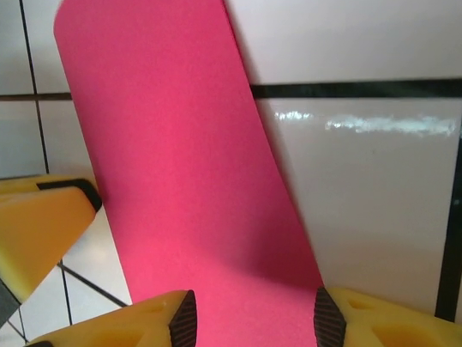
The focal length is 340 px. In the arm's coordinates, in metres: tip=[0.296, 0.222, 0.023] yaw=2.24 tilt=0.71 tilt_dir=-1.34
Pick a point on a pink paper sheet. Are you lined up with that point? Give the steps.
Pink paper sheet: pixel (202, 216)
Where the gripper would land if it went straight down: (278, 291)
Offset right in the image ≈ -0.030 m
Offset up in the image ≈ 0.019 m
Image right, in the arm's axes = (cos(yaw), sin(yaw)) = (cos(2.24), sin(2.24)) = (-0.620, 0.784)
Image up, in the arm's axes = (-sin(yaw), cos(yaw)) = (-0.784, -0.620)
Move = offset right × image right + offset up × image up = -0.030 × (-0.620, 0.784) + 0.019 × (-0.784, -0.620) = (0.004, -0.035) m
Target = tip + move = (0.296, 0.222) + (0.004, -0.035) = (0.300, 0.187) m
Length of the move = √(0.004² + (-0.035)²) = 0.035 m
Lined up (within 0.02 m)? 0.035 ≥ 0.02, so no
